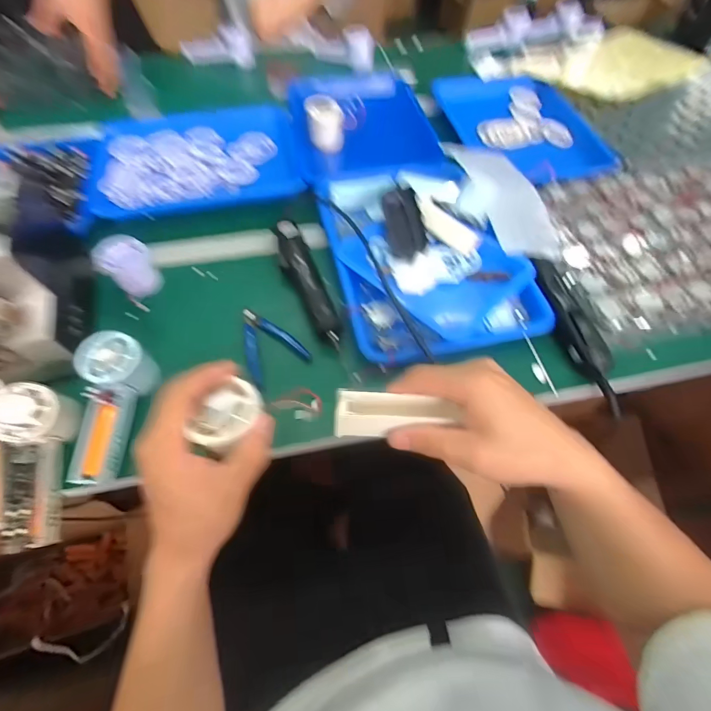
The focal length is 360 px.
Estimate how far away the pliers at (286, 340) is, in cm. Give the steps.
Edges: (243, 310), (311, 362)
Real size parallel to the image plane ≈ 10.9 cm
Apparent size = √((311 − 243)² + (362 − 310)²) = 86 px
Depth = focal length × real size ÷ apparent size = 360 × 10.9 ÷ 86 = 45.6 cm
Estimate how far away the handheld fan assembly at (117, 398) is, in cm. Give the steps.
Edges: (113, 330), (104, 485)
Real size parallel to the image plane ≈ 16.8 cm
Apparent size = √((113 − 104)² + (485 − 330)²) = 155 px
Depth = focal length × real size ÷ apparent size = 360 × 16.8 ÷ 155 = 39.0 cm
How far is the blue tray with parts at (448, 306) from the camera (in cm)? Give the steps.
Edges: (348, 315), (534, 269)
Real size parallel to the image plane ≈ 26.8 cm
Apparent size = √((534 − 348)² + (315 − 269)²) = 192 px
Depth = focal length × real size ÷ apparent size = 360 × 26.8 ÷ 192 = 50.2 cm
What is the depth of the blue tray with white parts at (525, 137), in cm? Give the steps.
Edges: (443, 78), (611, 172)
Real size parallel to the image plane ≈ 37.1 cm
Apparent size = √((611 − 443)² + (172 − 78)²) = 193 px
Depth = focal length × real size ÷ apparent size = 360 × 37.1 ÷ 193 = 69.2 cm
